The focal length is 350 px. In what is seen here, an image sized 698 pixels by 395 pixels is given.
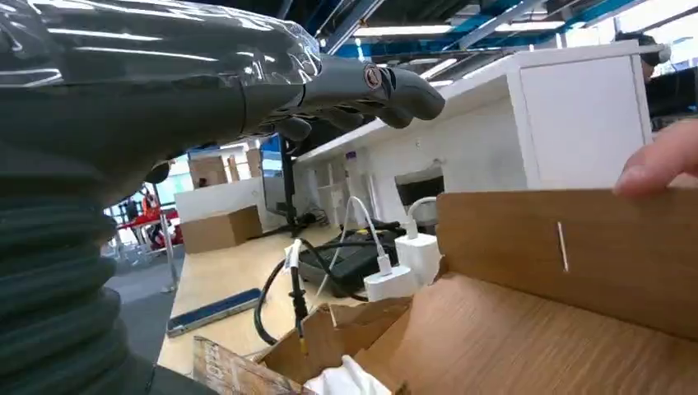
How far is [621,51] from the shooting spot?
0.402 m

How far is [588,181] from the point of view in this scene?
1.230 feet

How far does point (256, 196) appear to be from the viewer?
150.2cm

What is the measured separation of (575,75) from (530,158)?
4.41 inches

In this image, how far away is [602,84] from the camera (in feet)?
1.275

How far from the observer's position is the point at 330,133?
95.4cm

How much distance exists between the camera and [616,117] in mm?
393

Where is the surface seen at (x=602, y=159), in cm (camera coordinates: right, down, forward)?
(27.3, -4.4, 38.4)

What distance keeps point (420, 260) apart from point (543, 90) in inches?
8.44

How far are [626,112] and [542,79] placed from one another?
13.2 centimetres

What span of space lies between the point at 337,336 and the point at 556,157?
0.286m

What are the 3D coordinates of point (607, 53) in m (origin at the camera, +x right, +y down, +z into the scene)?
(0.287, -0.165, 0.394)

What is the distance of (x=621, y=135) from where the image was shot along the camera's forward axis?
0.395 metres

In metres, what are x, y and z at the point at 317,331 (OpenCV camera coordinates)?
(-0.024, 0.085, 0.228)

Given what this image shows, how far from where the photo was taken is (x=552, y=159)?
14.05 inches

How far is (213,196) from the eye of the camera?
145.1 centimetres
